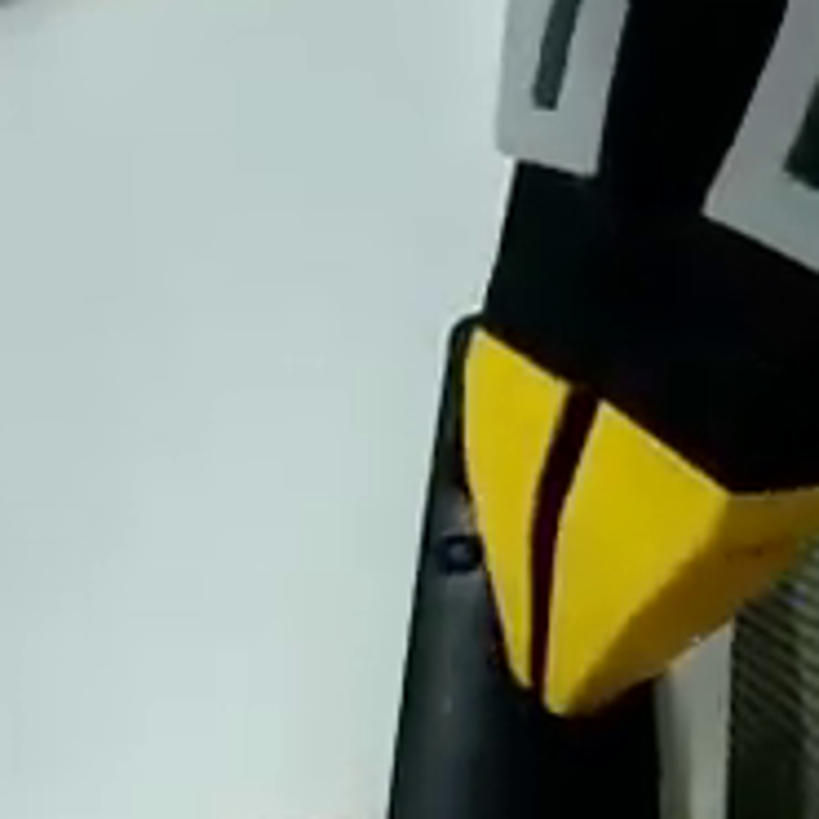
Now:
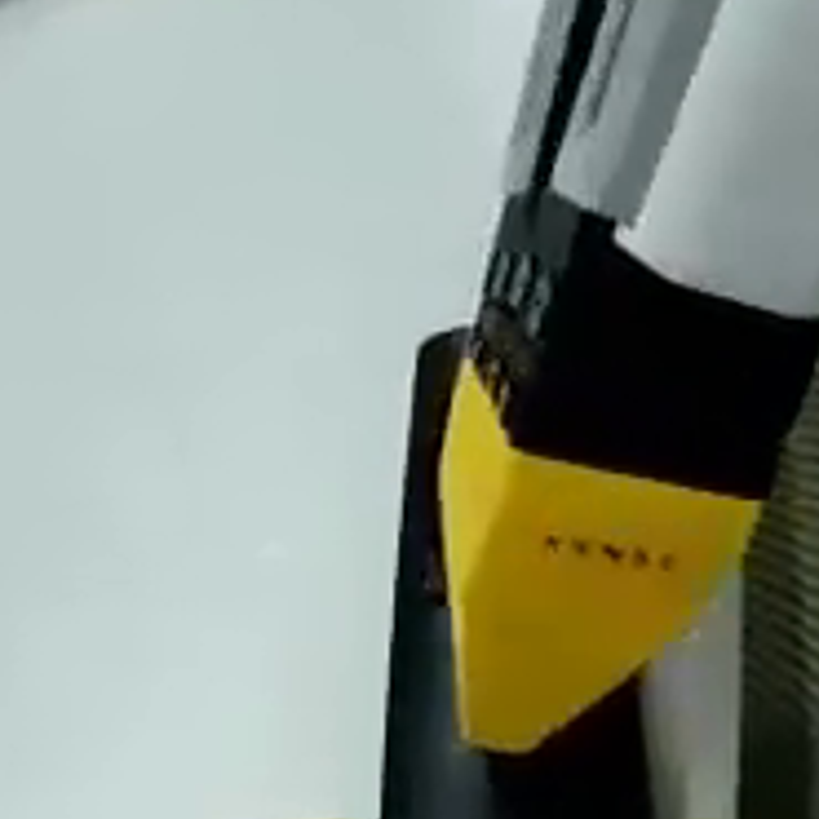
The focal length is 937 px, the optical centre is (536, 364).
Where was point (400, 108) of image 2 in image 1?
[404, 107]
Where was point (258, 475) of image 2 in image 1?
[262, 461]
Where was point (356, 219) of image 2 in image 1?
[360, 214]
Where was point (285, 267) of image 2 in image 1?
[289, 261]
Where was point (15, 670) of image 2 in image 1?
[19, 649]
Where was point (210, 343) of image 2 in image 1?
[215, 333]
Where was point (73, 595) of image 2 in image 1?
[77, 577]
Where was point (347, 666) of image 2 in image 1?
[346, 646]
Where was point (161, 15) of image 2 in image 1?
[168, 15]
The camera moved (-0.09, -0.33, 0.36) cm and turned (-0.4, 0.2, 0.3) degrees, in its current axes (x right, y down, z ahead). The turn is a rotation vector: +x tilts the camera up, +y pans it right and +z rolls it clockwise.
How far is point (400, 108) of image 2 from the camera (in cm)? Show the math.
Match in image 1: (404, 107)
Lens distortion: too large to triangulate
Depth by eye ≈ 31.4 cm
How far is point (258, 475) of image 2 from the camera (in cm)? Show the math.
Match in image 1: (262, 461)
Lens distortion: too large to triangulate
Depth by eye ≈ 18.4 cm
